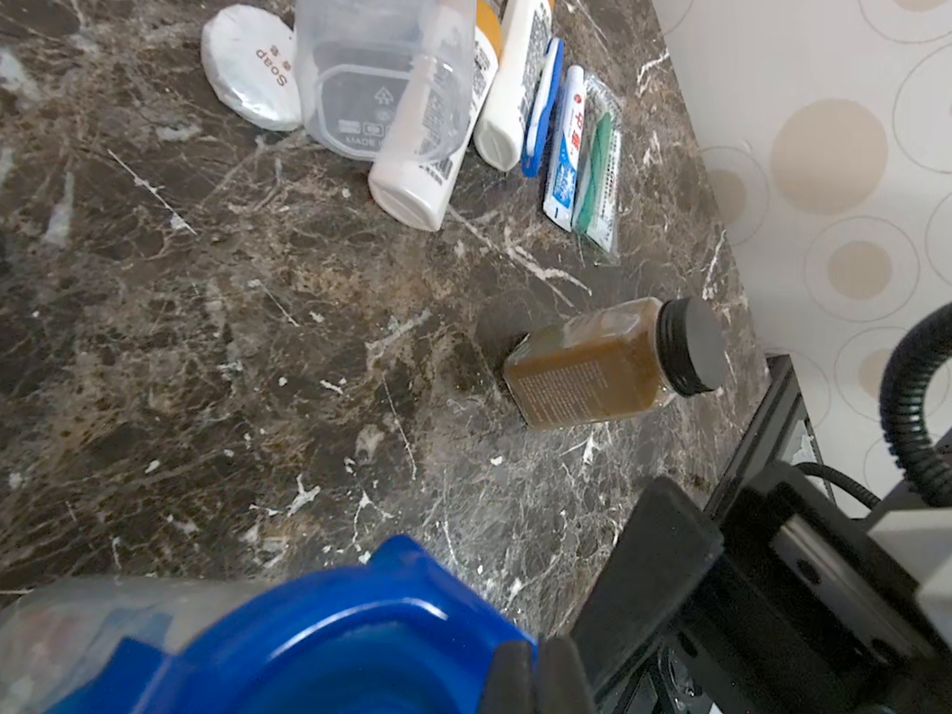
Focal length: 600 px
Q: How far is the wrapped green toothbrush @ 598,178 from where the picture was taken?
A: 0.407m
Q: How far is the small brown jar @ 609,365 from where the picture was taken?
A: 0.284m
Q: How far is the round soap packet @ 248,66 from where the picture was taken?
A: 0.232m
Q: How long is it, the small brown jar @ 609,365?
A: 0.111m
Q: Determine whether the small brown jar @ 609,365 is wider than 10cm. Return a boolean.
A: false
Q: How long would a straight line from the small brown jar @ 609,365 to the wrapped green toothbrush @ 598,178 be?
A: 0.167m
